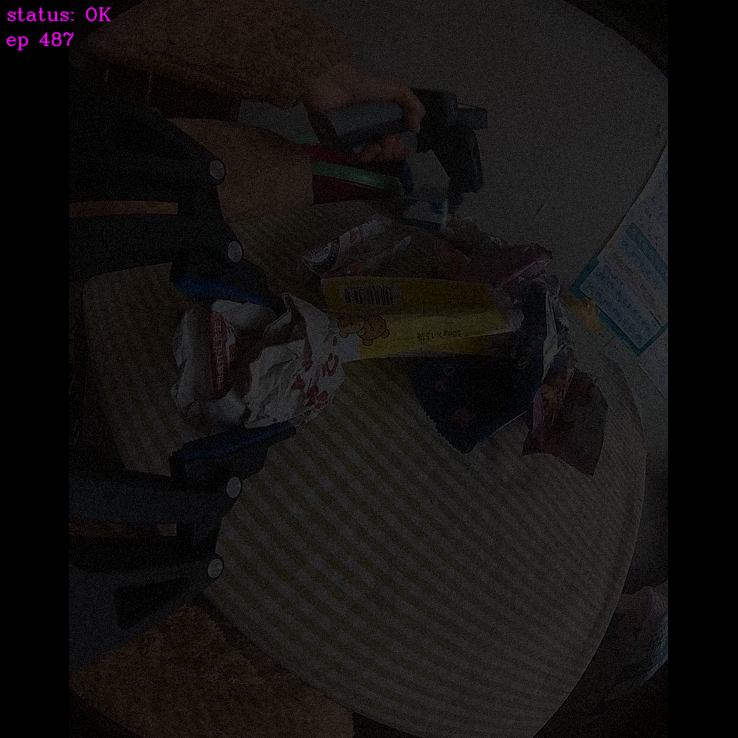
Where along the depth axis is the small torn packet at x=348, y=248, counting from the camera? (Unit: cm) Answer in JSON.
{"value_cm": 21}
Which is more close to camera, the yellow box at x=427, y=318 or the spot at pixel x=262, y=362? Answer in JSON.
{"value": "spot at pixel x=262, y=362"}
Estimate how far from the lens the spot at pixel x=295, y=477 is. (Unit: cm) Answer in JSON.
{"value_cm": 13}
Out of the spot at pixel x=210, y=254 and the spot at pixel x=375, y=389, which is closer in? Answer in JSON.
{"value": "spot at pixel x=210, y=254"}
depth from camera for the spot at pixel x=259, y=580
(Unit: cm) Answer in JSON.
{"value_cm": 9}
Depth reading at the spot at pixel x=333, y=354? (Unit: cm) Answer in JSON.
{"value_cm": 12}
